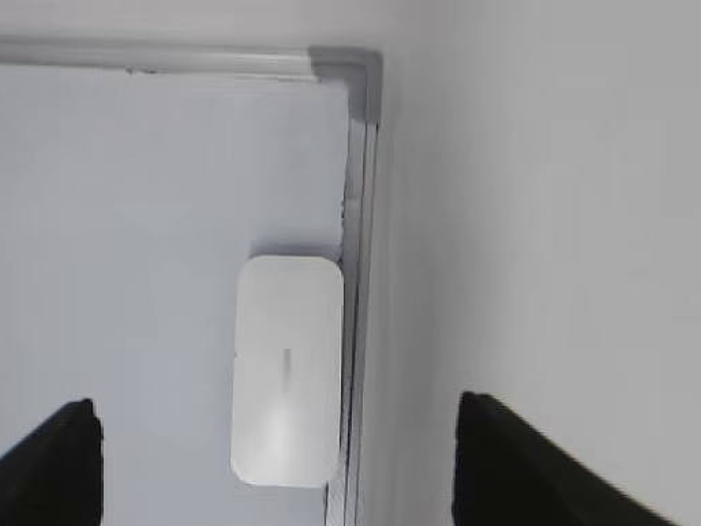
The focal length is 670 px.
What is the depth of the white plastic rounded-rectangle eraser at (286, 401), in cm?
40.1
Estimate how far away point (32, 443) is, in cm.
9.9
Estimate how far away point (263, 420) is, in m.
0.401
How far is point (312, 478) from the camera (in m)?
0.395
